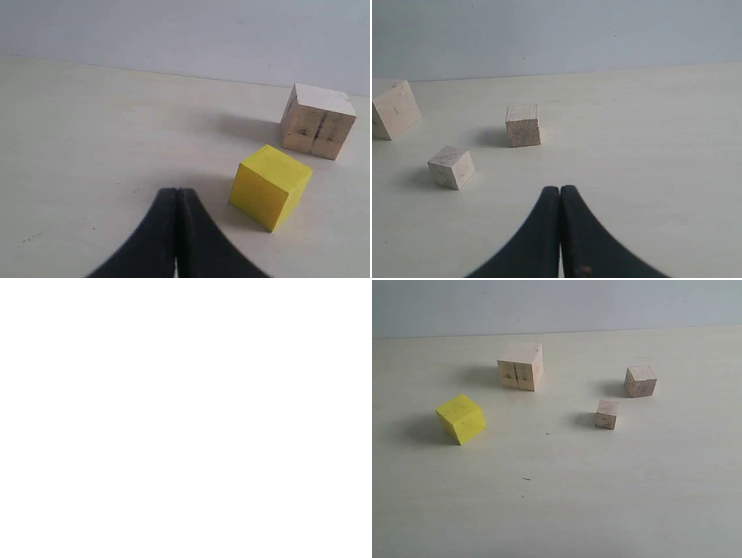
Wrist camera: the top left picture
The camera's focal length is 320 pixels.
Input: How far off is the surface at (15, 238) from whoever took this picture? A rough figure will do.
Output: about 31 centimeters
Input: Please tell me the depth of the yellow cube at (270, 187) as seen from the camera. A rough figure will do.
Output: about 34 centimeters
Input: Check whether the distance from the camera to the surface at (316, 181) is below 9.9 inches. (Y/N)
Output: N
